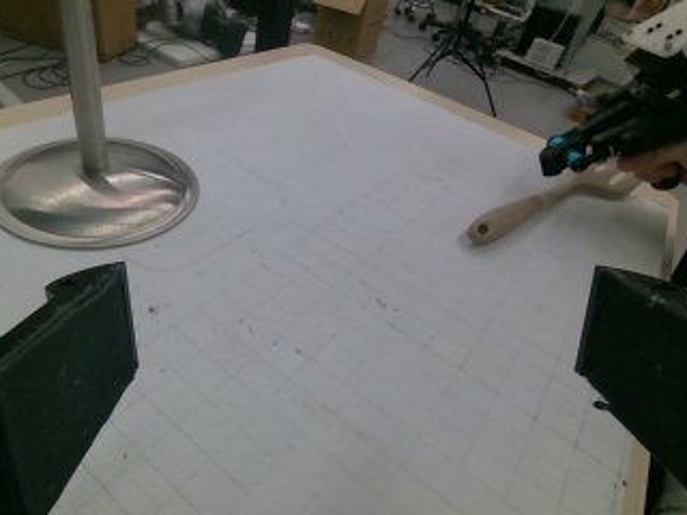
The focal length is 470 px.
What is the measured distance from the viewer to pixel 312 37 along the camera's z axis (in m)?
2.769

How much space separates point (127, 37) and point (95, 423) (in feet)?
7.881

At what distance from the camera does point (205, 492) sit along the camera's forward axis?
0.651ft

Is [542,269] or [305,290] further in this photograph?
[542,269]

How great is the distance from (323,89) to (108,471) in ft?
1.709

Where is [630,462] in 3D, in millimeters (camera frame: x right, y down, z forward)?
(157, 113, 267)

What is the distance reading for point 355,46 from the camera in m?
2.573

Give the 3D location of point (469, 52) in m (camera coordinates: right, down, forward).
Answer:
(0.853, -1.402, 3.230)

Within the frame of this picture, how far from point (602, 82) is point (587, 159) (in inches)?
144.36

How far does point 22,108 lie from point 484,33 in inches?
144.69

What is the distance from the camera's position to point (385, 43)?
3.089 meters

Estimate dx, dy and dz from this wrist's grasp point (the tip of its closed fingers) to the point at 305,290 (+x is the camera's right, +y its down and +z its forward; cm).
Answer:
(-2.7, 1.6, 19.7)

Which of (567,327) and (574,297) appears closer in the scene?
(567,327)

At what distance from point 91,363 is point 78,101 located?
292 mm

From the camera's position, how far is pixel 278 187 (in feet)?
1.310

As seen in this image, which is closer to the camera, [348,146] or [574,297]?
[574,297]

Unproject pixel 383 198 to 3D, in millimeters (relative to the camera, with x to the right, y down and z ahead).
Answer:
(35, -53, 425)

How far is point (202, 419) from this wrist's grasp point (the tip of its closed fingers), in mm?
150

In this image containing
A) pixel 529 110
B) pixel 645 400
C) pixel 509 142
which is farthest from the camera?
pixel 529 110

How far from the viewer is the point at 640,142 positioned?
416mm

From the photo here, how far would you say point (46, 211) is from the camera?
0.301m

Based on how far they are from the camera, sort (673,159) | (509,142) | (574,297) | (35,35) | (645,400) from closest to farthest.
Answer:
1. (645,400)
2. (574,297)
3. (673,159)
4. (509,142)
5. (35,35)

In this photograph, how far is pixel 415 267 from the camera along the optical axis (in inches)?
14.06

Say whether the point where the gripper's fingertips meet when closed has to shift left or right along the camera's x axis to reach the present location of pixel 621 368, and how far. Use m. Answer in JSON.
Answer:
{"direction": "right", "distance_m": 0.048}

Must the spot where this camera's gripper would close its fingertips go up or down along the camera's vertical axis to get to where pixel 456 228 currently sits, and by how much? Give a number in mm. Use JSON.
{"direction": "up", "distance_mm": 32}

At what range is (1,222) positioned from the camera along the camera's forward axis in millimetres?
286

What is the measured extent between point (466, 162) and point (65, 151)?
40.1cm
